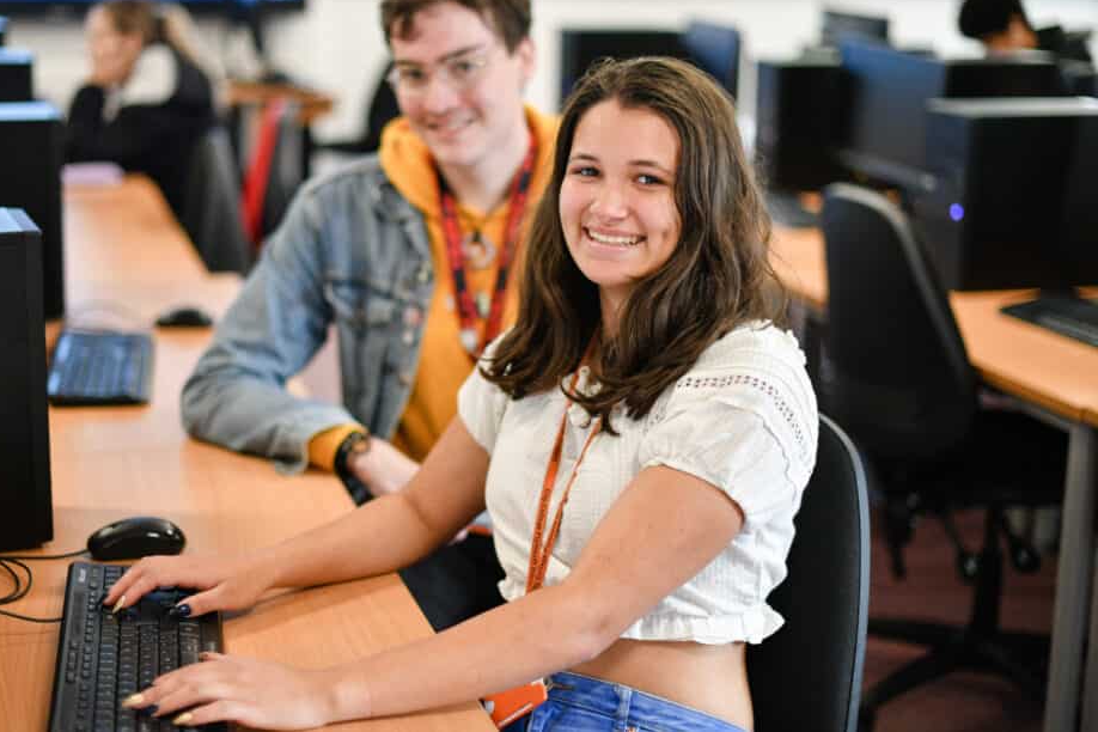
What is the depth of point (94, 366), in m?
2.369
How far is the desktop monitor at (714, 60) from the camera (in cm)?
491.4
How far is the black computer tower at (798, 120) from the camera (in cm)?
406.6
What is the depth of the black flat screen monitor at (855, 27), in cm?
469.1
